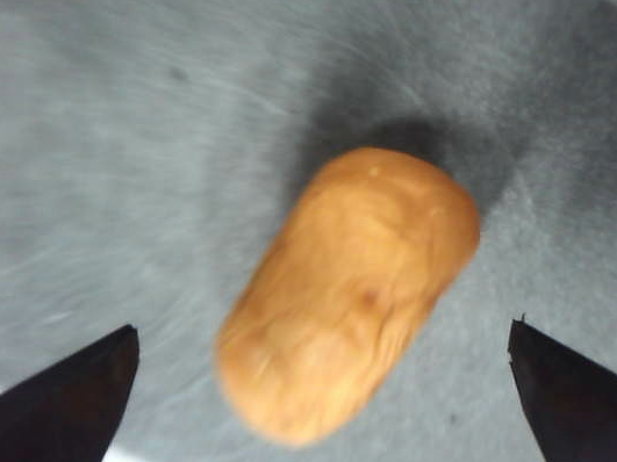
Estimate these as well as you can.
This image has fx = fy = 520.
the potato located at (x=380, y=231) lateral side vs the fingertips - Right
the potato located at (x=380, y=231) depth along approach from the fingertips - 0.4 in
